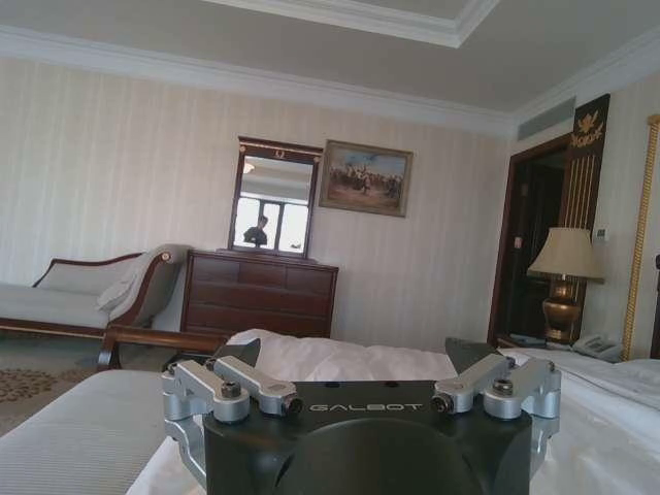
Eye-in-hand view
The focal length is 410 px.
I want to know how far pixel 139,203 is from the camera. 3.48 m
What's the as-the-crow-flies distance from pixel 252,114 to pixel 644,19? 2.79 m
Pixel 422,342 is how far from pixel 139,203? 2.81 m
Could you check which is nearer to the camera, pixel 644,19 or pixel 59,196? Pixel 644,19
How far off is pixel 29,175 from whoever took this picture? 3.36 m
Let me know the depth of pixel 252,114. 3.59 m
